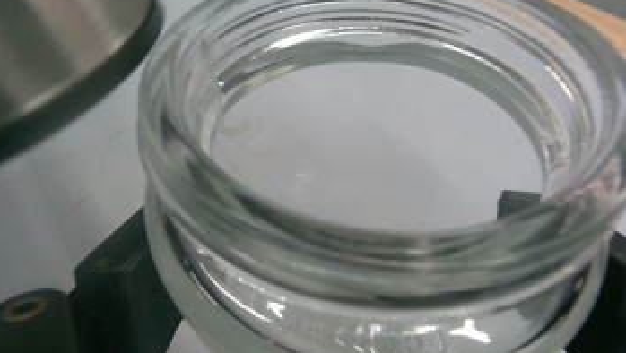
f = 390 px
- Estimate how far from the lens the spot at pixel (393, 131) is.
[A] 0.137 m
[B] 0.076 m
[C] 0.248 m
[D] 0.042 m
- C
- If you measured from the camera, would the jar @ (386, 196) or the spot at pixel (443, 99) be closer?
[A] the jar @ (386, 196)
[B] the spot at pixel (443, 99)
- A
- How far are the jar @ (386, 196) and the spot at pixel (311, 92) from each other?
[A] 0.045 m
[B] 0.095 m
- B
